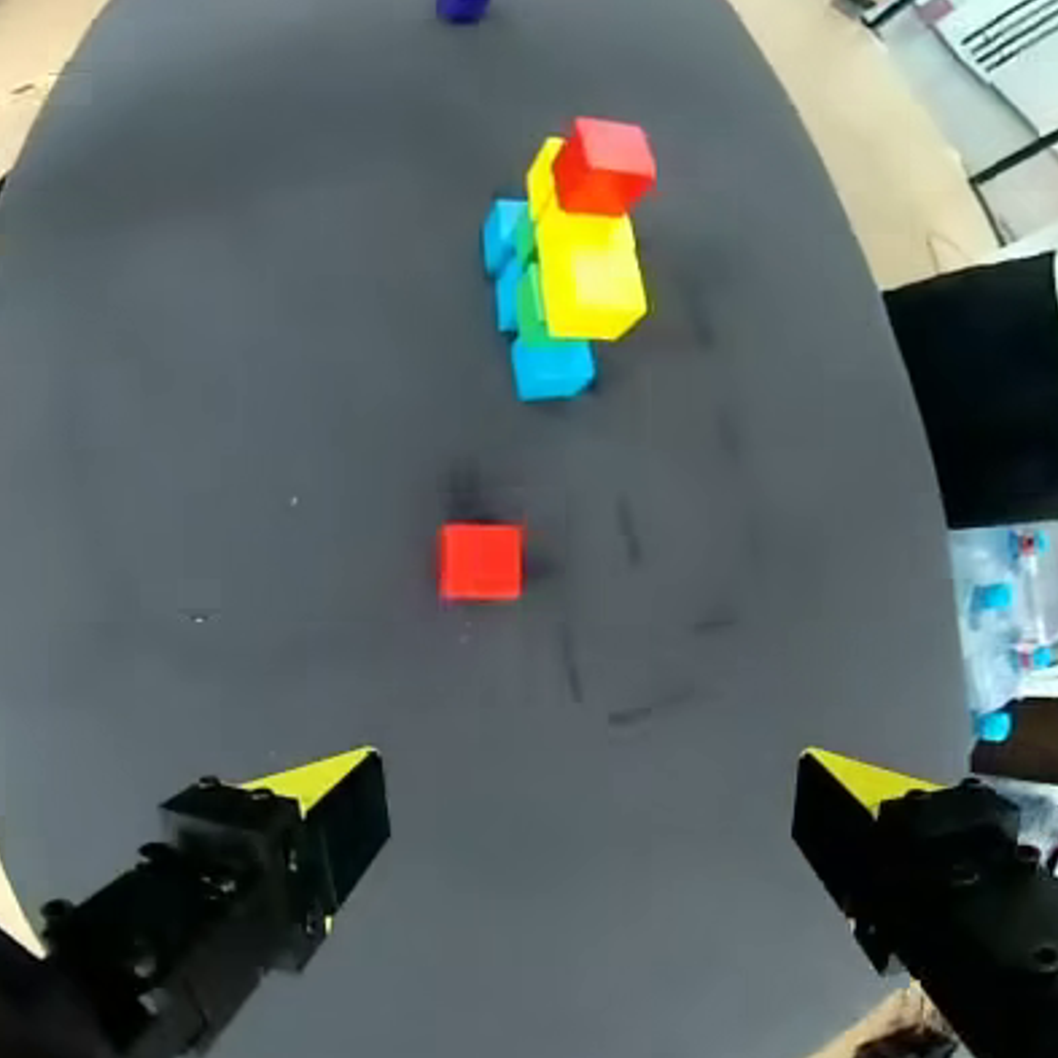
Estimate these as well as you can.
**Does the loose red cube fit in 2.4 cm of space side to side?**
No.

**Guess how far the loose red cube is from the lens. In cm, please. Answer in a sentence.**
It's roughly 23.0 cm from the lens.

